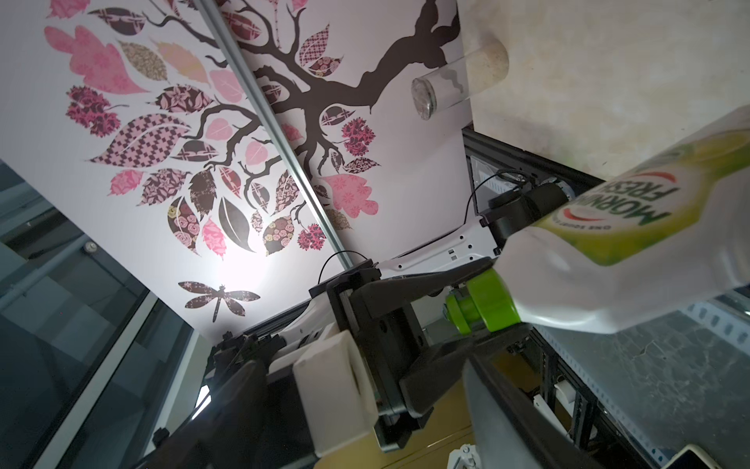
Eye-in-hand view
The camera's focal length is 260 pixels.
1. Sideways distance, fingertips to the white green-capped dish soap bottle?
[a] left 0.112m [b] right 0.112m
b
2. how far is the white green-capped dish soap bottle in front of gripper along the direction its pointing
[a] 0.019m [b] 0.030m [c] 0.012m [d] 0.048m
b
